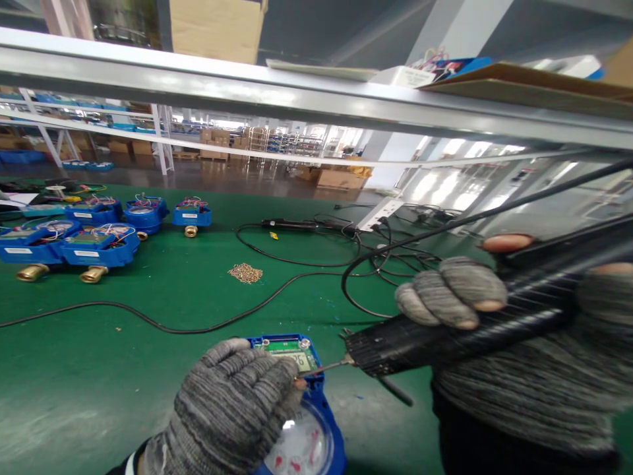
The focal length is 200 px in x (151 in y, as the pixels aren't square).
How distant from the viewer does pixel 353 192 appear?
6385 millimetres

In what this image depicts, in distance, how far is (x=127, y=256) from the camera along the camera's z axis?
335 millimetres

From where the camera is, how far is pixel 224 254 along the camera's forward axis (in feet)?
1.725

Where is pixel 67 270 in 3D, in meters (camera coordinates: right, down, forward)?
(-0.558, 0.103, 0.322)

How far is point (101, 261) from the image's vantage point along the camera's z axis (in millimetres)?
302

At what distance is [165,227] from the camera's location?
23.90 inches

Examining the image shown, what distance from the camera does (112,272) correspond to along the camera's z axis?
354 millimetres

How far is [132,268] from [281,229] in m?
0.516

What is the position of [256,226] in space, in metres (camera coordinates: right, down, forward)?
(-0.218, -0.055, 0.719)

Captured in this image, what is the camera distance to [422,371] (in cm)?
15.1

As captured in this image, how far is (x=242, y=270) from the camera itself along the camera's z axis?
1.564ft

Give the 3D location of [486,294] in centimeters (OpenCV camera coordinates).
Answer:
(8.0, 3.8, 13.3)

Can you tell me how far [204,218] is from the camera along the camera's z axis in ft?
1.849

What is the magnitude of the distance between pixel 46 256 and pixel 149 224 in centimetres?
23.8
